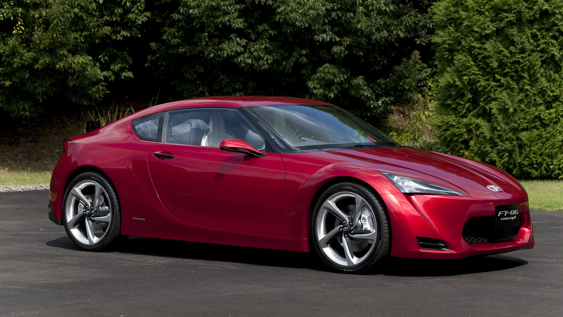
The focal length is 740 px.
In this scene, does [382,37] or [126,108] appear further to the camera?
[126,108]

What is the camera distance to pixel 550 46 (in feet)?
45.9

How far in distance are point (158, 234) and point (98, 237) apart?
2.61 ft

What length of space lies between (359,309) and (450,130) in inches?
415

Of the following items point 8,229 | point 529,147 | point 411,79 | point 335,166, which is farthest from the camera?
point 411,79

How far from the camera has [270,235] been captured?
6277 millimetres

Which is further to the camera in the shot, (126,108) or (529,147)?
(126,108)

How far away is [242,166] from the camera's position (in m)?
6.41

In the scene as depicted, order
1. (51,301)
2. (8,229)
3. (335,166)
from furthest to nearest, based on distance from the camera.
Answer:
(8,229) > (335,166) > (51,301)

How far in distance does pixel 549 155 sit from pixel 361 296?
33.2 feet

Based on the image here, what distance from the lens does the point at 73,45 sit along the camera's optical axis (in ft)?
57.8

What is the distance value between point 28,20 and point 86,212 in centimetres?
1095

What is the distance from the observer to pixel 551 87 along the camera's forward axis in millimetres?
13969

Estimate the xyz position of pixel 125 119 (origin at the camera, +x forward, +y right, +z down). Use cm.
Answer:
(759, -160, -40)

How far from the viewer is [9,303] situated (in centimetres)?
505

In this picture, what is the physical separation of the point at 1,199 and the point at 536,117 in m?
9.80

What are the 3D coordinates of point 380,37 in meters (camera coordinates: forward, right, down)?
(18.28, 2.45, -2.99)

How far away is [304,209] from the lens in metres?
6.10

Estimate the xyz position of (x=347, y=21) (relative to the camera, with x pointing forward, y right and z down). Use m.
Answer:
(18.02, 1.61, -3.34)

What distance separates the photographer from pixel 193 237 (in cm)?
672

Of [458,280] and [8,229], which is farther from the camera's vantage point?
[8,229]

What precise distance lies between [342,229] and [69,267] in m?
2.41

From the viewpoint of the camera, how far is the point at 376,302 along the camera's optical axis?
496cm
